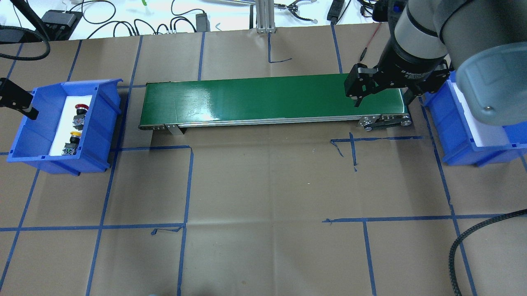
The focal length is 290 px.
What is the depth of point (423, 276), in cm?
71.4
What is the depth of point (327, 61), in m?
1.00
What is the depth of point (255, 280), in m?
0.73
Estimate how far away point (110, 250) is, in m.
0.78
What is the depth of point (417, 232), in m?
0.76
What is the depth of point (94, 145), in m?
0.82
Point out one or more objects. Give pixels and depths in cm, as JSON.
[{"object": "red mushroom push button", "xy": [82, 109], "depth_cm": 89.9}, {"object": "black power adapter", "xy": [203, 25], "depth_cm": 120.4}, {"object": "aluminium frame post", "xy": [264, 9], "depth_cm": 97.4}]
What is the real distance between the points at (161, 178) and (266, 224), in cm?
34.4
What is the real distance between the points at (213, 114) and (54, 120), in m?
0.51
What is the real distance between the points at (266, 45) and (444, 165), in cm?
69.8
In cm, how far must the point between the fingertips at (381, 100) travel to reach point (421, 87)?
7.2
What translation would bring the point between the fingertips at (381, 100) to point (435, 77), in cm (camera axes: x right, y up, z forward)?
4.9, 2.2, -8.9
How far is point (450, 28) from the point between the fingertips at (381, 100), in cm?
27.9
